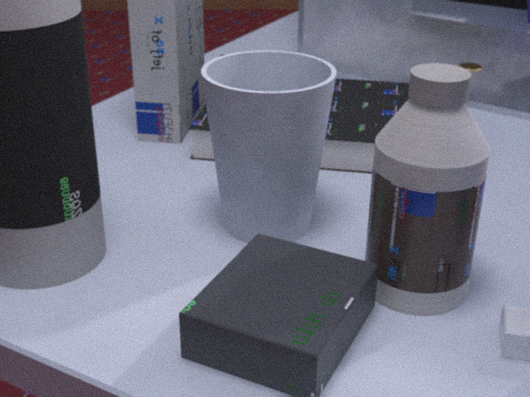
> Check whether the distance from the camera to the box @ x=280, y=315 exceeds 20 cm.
yes
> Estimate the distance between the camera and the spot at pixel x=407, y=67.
The camera is 78.0 cm from the spot at pixel x=407, y=67.
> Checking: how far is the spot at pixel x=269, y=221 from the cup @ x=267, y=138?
~5.9 cm
